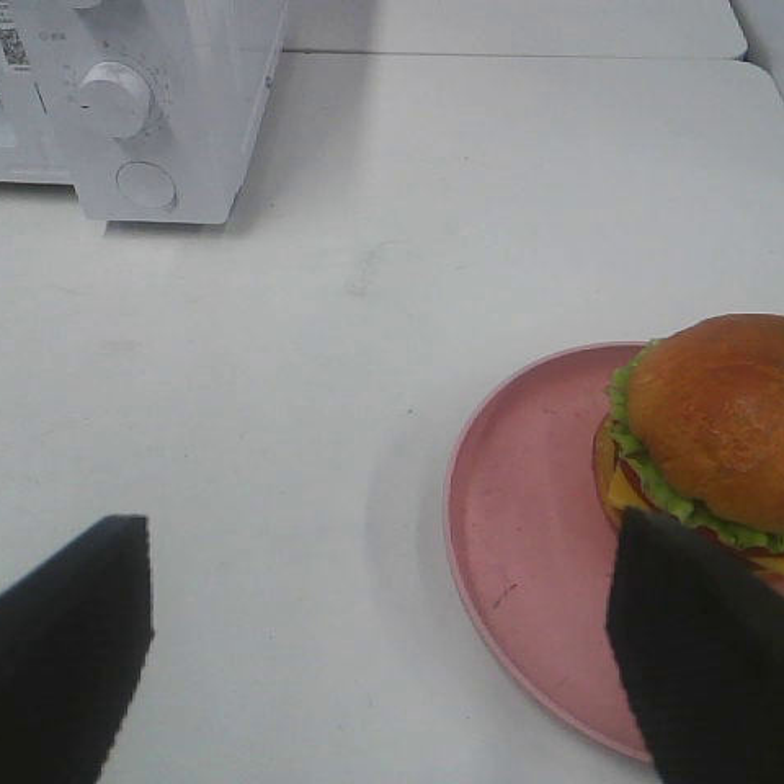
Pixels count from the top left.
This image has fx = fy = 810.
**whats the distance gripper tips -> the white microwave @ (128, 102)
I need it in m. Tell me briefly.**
Close to 0.39 metres.

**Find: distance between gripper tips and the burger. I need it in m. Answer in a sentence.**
I'd put it at 0.25 metres.

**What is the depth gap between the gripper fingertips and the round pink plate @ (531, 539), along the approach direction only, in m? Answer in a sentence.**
That'd be 0.23 metres.

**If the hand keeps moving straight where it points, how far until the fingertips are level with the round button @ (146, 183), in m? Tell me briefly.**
Roughly 0.41 metres ahead of the tips.

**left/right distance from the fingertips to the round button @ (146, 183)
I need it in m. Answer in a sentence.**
That's 0.13 metres left.

